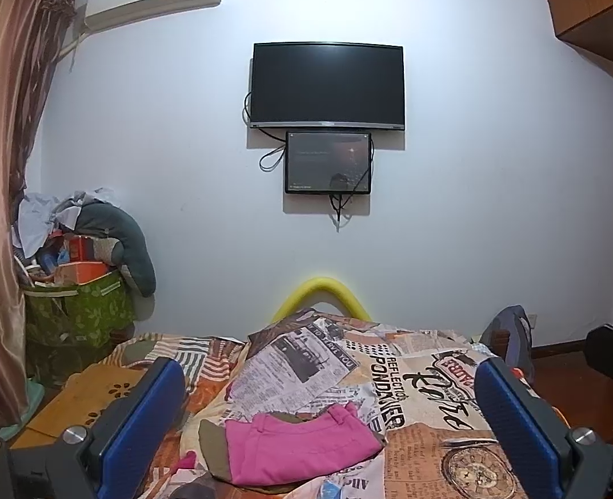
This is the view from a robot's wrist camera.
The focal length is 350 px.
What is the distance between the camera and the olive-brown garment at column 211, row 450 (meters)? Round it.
About 0.5 metres
